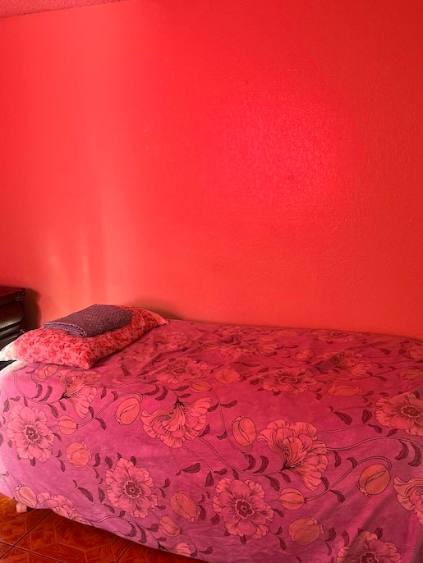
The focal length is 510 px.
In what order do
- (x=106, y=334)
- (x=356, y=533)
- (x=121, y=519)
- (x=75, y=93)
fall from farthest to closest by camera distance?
(x=75, y=93)
(x=106, y=334)
(x=121, y=519)
(x=356, y=533)

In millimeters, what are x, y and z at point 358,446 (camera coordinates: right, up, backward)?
(471, -526, -1654)

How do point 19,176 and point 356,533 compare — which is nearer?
point 356,533

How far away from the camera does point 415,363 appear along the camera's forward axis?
207 cm

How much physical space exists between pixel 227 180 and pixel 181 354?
925 mm

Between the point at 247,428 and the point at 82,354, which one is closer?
the point at 247,428

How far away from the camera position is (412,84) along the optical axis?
86.8 inches

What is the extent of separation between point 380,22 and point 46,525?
257 cm

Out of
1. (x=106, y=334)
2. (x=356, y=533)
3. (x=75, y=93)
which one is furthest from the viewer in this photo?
(x=75, y=93)

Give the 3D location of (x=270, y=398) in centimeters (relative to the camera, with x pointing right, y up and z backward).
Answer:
(21, -42, -186)

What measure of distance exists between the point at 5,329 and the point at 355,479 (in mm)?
2171

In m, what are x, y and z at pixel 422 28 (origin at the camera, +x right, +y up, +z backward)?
(0.91, 1.10, -2.15)

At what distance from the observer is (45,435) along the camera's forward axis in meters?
2.06

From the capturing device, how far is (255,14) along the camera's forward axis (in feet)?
7.85

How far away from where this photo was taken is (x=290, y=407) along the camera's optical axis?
1.80 meters

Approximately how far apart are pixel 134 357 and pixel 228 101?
4.36 ft

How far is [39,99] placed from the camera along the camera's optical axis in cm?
294

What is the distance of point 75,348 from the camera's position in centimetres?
219

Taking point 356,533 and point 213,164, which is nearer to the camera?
point 356,533

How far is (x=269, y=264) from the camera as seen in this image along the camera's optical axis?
2.62 meters

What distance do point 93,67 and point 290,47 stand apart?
1.10m

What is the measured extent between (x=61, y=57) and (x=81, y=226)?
0.95 m

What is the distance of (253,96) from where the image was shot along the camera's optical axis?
2477mm
